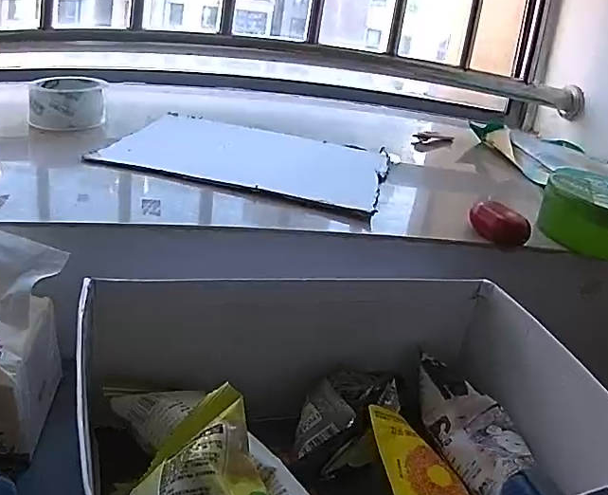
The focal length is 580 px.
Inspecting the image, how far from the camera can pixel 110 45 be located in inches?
29.45

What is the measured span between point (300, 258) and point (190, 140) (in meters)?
0.232

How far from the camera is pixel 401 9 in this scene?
2.711ft

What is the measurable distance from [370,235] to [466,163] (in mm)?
331

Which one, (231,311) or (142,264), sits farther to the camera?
(142,264)

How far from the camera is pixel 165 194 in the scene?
1.569ft

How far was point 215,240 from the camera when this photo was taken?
1.430ft

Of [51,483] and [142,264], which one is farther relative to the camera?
[142,264]

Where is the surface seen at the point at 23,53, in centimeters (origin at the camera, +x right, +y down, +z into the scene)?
(-42.8, -31.1, 79.7)

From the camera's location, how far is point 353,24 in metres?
0.834

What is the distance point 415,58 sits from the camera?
0.870m

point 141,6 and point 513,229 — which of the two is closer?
point 513,229

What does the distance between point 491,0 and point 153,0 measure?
56.1 cm

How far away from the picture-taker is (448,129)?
0.918 m

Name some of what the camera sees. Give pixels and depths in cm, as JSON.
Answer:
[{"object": "yellow-green bag", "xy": [213, 492], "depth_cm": 24.2}, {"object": "yellow sachet", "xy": [421, 478], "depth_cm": 33.2}]

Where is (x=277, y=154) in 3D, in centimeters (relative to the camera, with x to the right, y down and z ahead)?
(-2.7, -9.9, 61.4)

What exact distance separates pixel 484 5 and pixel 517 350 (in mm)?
734

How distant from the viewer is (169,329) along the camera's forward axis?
35.4 centimetres
